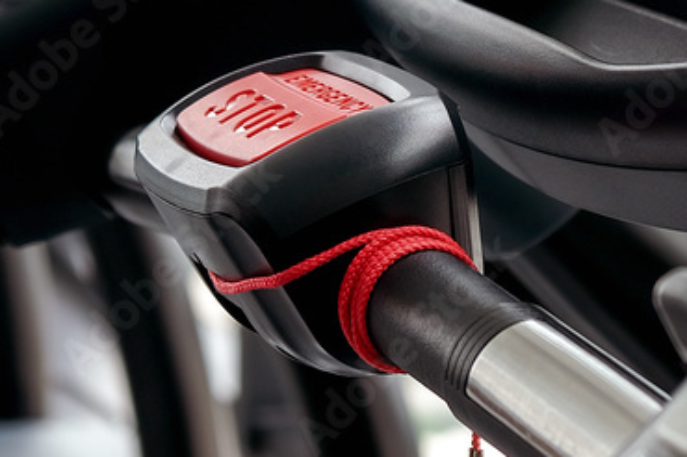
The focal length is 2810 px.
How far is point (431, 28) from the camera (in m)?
0.983
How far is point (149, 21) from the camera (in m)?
1.146
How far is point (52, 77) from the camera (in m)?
1.146
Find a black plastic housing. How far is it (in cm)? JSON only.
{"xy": [311, 197], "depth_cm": 86.2}
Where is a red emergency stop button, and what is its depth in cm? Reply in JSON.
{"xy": [270, 112], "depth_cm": 90.8}
